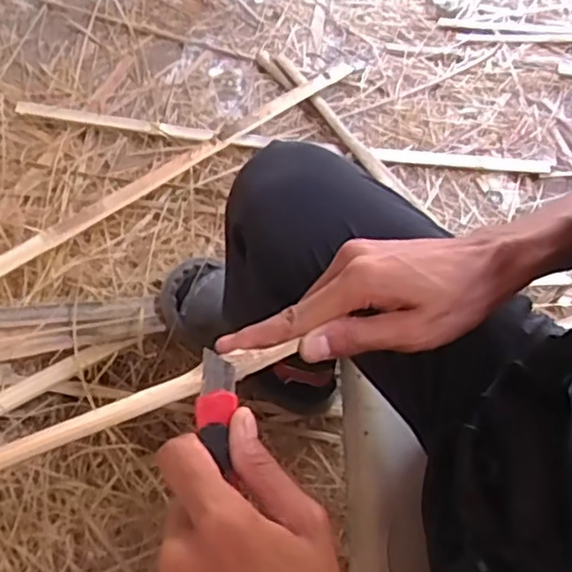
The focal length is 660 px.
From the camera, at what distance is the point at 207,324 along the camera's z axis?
89.2 cm

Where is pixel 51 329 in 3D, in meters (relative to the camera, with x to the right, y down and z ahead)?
(-0.304, 0.056, 0.871)

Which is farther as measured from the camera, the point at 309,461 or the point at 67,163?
the point at 67,163

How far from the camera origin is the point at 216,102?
1164mm

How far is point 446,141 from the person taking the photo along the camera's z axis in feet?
3.672

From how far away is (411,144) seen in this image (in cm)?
111.8

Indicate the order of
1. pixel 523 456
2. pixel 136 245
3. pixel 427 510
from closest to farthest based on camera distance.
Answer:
pixel 523 456, pixel 427 510, pixel 136 245

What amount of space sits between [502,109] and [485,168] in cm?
12.4

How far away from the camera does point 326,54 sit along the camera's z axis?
1.206m

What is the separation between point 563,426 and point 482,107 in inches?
30.83

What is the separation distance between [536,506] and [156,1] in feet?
3.622

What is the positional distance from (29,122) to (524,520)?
968 mm

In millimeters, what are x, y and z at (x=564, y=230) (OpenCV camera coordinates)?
(181, -36, 421)

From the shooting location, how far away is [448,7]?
47.88 inches

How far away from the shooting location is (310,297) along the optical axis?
0.393 m

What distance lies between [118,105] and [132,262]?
308 millimetres

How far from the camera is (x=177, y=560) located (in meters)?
0.296

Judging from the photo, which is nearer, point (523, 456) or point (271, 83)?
point (523, 456)

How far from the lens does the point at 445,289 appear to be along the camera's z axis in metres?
0.386

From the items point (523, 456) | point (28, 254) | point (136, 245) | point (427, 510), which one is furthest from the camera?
point (136, 245)

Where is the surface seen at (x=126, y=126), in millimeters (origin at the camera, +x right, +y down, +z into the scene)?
(-265, -265, 1097)

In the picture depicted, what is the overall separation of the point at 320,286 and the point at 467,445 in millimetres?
205

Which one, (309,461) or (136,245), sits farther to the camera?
(136,245)
